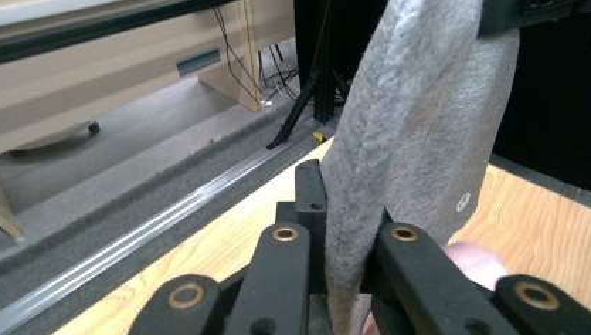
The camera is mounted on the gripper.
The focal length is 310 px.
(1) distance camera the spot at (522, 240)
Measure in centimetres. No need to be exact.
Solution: 39 cm
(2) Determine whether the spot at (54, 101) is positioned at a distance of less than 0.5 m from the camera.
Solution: Nope
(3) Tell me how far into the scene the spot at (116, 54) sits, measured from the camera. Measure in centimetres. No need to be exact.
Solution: 109 cm
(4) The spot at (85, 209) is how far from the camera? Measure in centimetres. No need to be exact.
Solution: 122 cm
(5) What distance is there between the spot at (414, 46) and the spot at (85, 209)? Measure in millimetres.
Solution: 1456 mm
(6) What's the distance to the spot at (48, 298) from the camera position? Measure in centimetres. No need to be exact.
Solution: 96 cm
